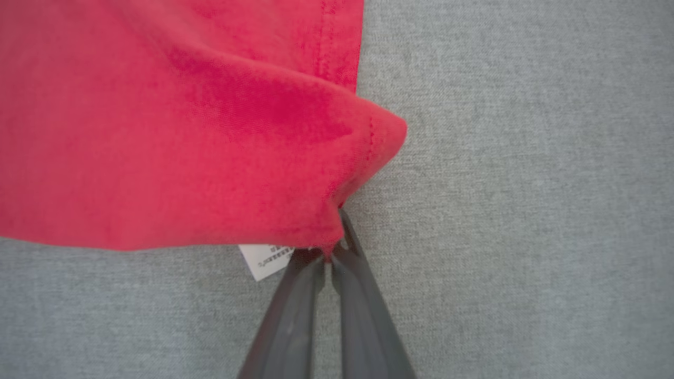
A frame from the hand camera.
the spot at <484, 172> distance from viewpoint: 10.2 centimeters
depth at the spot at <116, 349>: 9.5 centimeters
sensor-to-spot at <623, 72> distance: 11.1 centimeters
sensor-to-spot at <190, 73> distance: 9.8 centimeters
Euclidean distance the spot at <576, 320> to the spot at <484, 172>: 6.9 centimeters
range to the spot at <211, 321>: 9.6 centimeters
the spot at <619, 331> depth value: 9.8 centimeters
